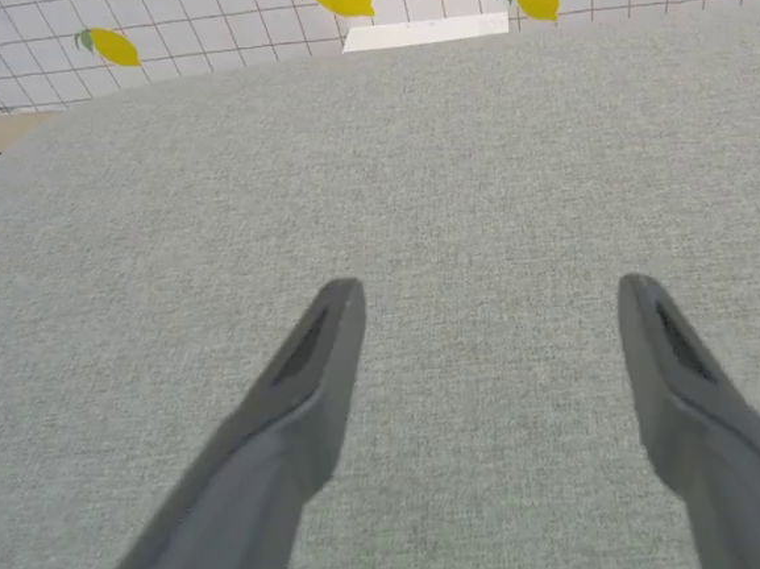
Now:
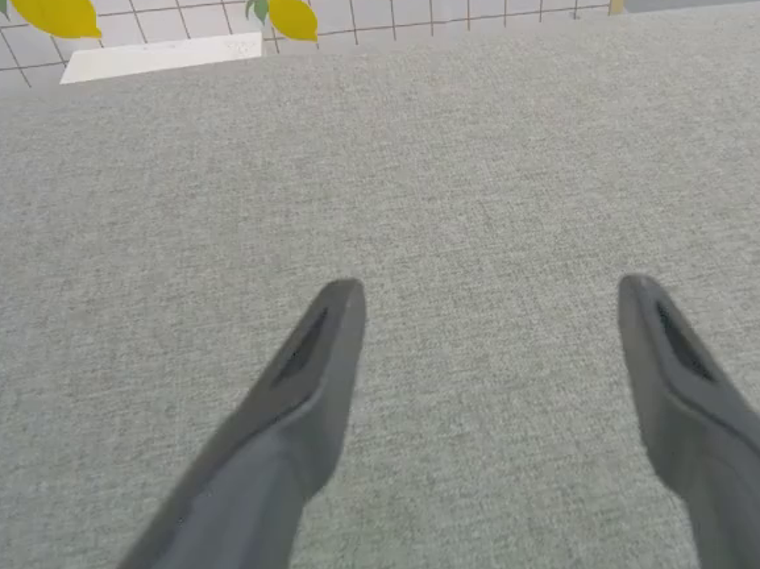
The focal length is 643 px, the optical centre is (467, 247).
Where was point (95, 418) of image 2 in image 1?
[526, 269]
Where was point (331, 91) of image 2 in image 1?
[647, 50]
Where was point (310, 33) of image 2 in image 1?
[551, 13]
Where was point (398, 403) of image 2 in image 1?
[759, 279]
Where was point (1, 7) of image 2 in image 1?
out of view
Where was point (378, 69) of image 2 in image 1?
[685, 33]
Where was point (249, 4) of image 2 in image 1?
out of view
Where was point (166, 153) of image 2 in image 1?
[525, 95]
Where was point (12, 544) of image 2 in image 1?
[487, 340]
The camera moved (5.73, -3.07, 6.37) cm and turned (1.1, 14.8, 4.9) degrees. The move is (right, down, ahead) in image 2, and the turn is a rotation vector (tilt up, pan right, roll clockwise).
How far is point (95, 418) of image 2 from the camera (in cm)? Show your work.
In image 1: (526, 269)
Lens distortion: small
Corrected for the turn = (526, 269) rotated by (-1.1, -14.8, -4.9) degrees = (361, 284)
Shift in x = 361 − 95 = 266 px
Pixels from centre = 361 − 467 = -106 px
Depth = (focal length × move right − pixels from centre × move ahead) / shift = (643 × 5.73 − (-106) × 6.37) / 266 = (3684.39 − (-675.22)) / 266 = 4359.61 / 266 = 16.4 cm
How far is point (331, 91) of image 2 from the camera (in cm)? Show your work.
In image 1: (647, 50)
Lens distortion: small
Corrected for the turn = (647, 50) rotated by (-1.1, -14.8, -4.9) degrees = (460, 63)
Shift in x = 460 − 331 = 129 px
Pixels from centre = 460 − 467 = -7 px
Depth = (focal length × move right − pixels from centre × move ahead) / shift = (643 × 5.73 − (-7) × 6.37) / 129 = (3684.39 − (-44.59)) / 129 = 3728.98 / 129 = 28.9 cm
